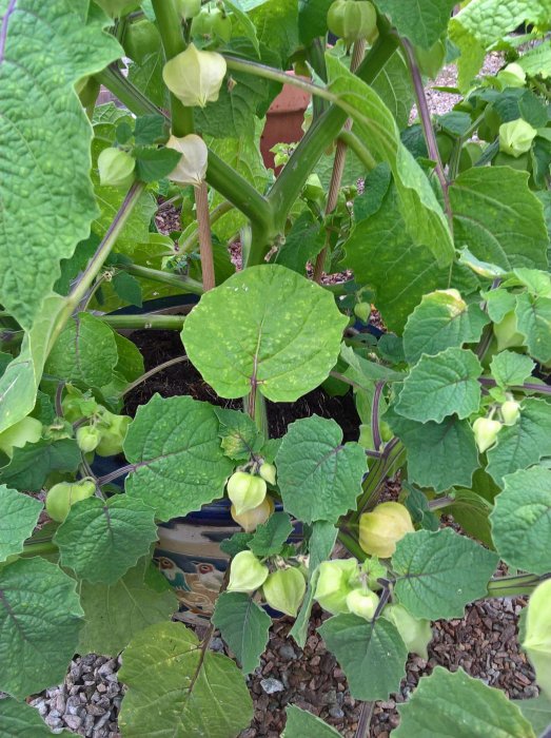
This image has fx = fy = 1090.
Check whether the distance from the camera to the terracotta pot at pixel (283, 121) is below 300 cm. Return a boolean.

true

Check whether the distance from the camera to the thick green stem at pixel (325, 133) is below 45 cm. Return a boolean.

false

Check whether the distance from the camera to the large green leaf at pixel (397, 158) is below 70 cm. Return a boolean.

true

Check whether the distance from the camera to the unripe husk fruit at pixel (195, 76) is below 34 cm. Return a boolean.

false

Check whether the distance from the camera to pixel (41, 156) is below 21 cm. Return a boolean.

false

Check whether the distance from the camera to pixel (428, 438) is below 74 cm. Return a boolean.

true

